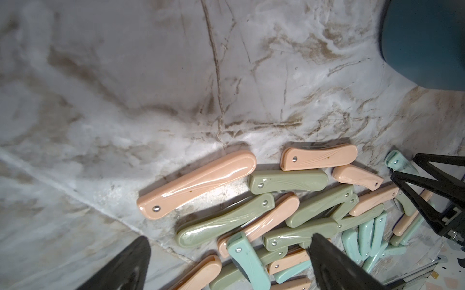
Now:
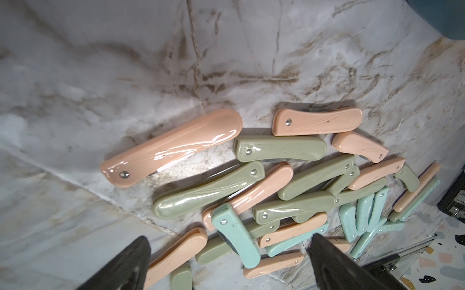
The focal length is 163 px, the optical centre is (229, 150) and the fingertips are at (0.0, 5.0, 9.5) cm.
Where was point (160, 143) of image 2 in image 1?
[188, 181]
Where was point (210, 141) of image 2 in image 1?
[228, 177]
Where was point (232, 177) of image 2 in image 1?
[246, 207]
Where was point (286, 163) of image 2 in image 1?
[292, 194]
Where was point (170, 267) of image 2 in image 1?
out of view
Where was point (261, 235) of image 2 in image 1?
[270, 262]
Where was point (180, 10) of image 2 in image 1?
[211, 79]
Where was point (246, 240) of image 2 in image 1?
[258, 267]
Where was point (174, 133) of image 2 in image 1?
[199, 173]
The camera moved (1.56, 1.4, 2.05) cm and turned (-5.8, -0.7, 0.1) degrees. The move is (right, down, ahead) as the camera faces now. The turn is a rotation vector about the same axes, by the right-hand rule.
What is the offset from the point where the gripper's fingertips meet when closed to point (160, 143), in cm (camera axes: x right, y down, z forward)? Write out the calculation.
Match in image 1: (188, 181)
Lens distortion: small
Without the rotation = (188, 181) rotated by (5.8, 0.7, -0.1) degrees = (191, 164)
Disparity in x = 191 − 160 = 31 px
Pixels from centre = 191 − 229 = -38 px
Depth = (focal length × move right − pixels from centre × move ahead) ÷ disparity = (163 × 1.56 − (-38) × 2.05) ÷ 31 = (254.28 − (-77.9)) ÷ 31 = 332.18 ÷ 31 = 10.7 cm
Right of the camera = (x − centre x) × depth ÷ focal length = (160 − 229) × 10.7 ÷ 163 = -4.5 cm
Down from the camera = (y − centre y) × depth ÷ focal length = (143 − 150) × 10.7 ÷ 163 = -0.5 cm
Offset = (right, down, depth) − fingertips = (-4.5, -0.5, 10.7) − (0.0, 5.0, 9.5) = (-4.5, -5.5, 1.2) cm
Between the fingers? no
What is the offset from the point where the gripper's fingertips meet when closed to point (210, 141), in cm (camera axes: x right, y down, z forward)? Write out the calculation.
Match in image 1: (228, 177)
Lens distortion: small
Without the rotation = (228, 177) rotated by (5.8, 0.7, -0.1) degrees = (230, 160)
Disparity in x = 230 − 210 = 20 px
Pixels from centre = 230 − 229 = 1 px
Depth = (focal length × move right − pixels from centre × move ahead) ÷ disparity = (163 × 1.56 − 1 × 2.05) ÷ 20 = (254.28 − 2.05) ÷ 20 = 252.23 ÷ 20 = 12.6 cm
Right of the camera = (x − centre x) × depth ÷ focal length = (210 − 229) × 12.6 ÷ 163 = -1.5 cm
Down from the camera = (y − centre y) × depth ÷ focal length = (141 − 150) × 12.6 ÷ 163 = -0.7 cm
Offset = (right, down, depth) − fingertips = (-1.5, -0.7, 12.6) − (0.0, 5.0, 9.5) = (-1.5, -5.7, 3.1) cm
Between the fingers? no
